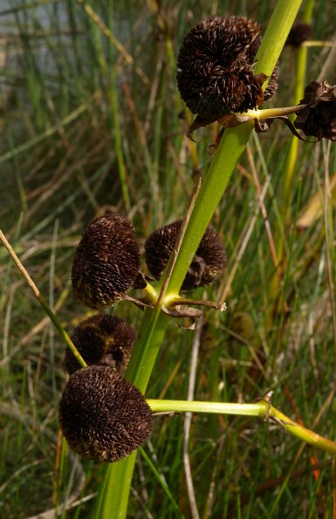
camera to the spiky seed ball near [221, 67] distance pls
Measure in m.
In camera coordinates, the spiky seed ball near [221, 67] has a depth of 0.210 m.

The spot at [125, 426] is how far from the camera? Measure in m.
The camera sees the spot at [125, 426] at a depth of 0.214 m.

From this vantage point, how far off is the spot at [116, 440]? Measure in m.
The distance between the lens and the spot at [116, 440] is 0.214 m.

From this vantage point, how far off is the spot at [91, 280]? Measure in m.
From where the picture was taken, the spot at [91, 280] is about 0.218 m away.

